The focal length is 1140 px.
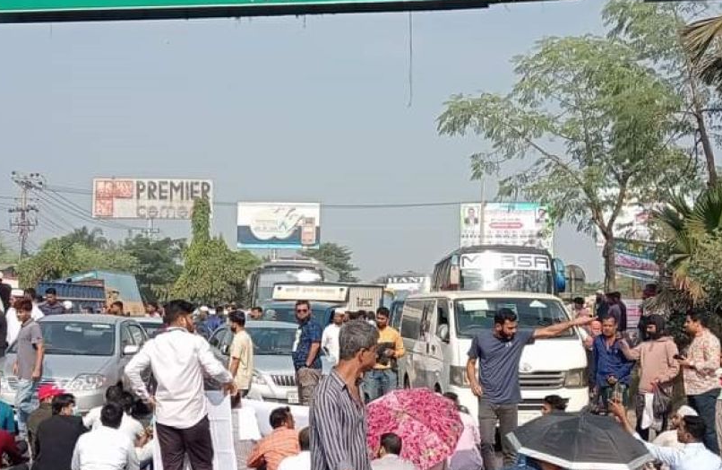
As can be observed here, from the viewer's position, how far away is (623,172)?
29.0 meters

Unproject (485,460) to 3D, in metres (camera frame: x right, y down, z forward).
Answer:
(1.29, 2.33, 11.68)

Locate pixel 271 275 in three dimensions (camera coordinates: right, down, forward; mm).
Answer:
(-3046, 1400, 38815)

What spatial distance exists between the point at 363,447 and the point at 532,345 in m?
9.36

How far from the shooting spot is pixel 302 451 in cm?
927

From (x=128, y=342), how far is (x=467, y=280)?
12.6m

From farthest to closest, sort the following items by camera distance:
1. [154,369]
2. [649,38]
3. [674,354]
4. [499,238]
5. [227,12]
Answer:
[499,238], [649,38], [227,12], [674,354], [154,369]

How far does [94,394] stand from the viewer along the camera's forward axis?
14.2m

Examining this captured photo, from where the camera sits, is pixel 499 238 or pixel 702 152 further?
pixel 499 238

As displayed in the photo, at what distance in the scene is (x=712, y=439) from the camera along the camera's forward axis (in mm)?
12076

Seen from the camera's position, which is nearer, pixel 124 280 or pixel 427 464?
pixel 427 464

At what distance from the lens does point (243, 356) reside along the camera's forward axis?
45.9 ft

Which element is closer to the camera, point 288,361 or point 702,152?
point 288,361

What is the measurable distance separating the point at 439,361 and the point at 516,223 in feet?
192

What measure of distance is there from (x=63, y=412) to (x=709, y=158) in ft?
65.1

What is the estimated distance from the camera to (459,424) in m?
10.7

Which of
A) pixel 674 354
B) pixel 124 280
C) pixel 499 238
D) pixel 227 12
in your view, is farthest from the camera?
pixel 499 238

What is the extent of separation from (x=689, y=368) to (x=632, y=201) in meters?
18.9

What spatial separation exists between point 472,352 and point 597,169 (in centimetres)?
1828

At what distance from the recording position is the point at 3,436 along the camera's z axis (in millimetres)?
10507

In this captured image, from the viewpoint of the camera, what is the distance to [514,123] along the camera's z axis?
30.0 metres

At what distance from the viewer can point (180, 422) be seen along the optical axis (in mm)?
8809

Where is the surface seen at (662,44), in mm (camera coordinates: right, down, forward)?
(7362, -4639, 28013)
